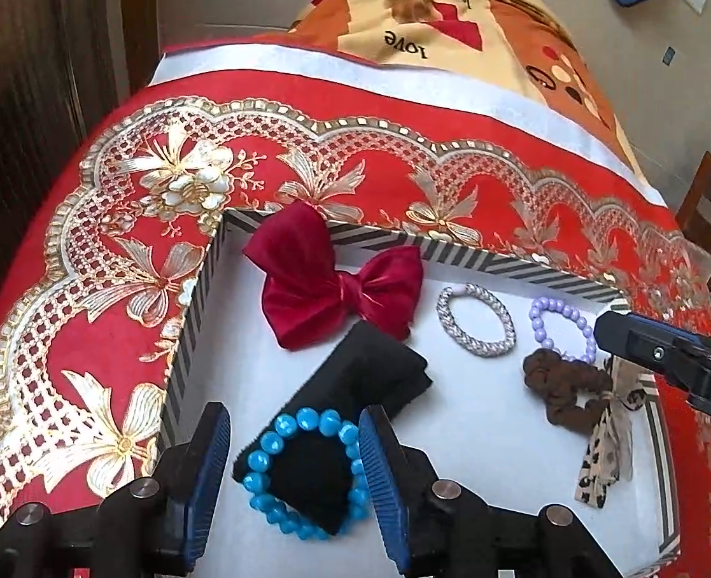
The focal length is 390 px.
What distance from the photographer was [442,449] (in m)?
0.20

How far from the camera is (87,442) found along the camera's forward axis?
154 mm

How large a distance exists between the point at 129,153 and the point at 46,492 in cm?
26.8

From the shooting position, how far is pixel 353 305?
224 millimetres

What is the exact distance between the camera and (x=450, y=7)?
1.519 ft

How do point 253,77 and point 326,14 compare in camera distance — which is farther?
point 326,14

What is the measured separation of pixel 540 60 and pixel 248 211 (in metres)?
0.53

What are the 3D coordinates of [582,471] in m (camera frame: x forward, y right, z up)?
(0.211, 0.158, -0.114)

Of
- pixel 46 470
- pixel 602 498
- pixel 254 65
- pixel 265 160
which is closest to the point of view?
pixel 46 470

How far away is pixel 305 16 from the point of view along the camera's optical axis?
1.455 ft

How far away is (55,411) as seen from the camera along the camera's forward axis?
0.16m

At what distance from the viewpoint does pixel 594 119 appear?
1.451ft

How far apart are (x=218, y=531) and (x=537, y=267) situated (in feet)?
0.86

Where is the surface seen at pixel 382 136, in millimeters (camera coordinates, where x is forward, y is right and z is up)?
(332, 28, 135)

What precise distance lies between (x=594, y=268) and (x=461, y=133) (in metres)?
0.19

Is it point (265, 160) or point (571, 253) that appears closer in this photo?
point (265, 160)

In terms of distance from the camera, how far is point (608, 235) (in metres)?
0.40

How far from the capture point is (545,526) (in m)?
0.07

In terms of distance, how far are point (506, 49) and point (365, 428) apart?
513 millimetres

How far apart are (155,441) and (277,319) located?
96mm

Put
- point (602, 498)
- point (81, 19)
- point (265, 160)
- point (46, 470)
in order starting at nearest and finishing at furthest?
point (46, 470) → point (602, 498) → point (265, 160) → point (81, 19)

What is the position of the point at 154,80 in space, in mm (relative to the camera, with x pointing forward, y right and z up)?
(319, -191, 217)

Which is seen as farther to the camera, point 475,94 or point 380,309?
point 475,94
